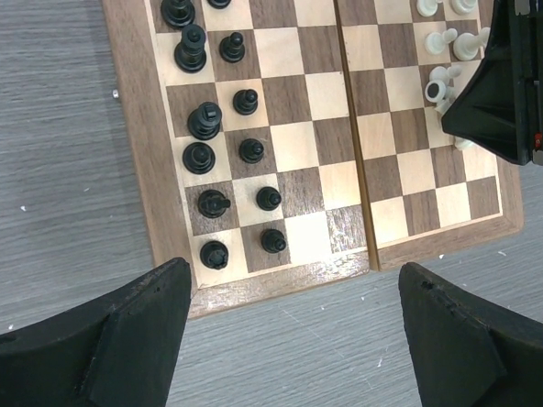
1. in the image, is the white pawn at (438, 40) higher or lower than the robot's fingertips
In the image, the white pawn at (438, 40) appears higher than the robot's fingertips.
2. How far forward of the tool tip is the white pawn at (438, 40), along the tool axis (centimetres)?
Estimated 20.5 cm.
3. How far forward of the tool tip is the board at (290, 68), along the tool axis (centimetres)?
Estimated 16.2 cm.
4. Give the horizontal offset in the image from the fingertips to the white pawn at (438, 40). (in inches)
Estimate: 4.1 in right.
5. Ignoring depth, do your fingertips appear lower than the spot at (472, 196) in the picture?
Yes.
